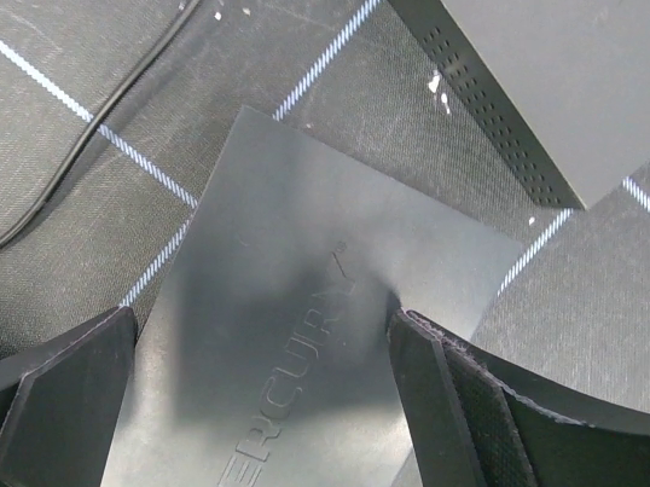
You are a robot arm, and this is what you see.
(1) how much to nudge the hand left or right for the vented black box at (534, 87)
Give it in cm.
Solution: 8.4 right
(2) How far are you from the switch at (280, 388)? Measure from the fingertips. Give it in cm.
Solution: 2.2
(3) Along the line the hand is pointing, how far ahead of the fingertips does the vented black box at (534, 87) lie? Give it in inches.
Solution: 2.1
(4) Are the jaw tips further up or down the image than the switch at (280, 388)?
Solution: up
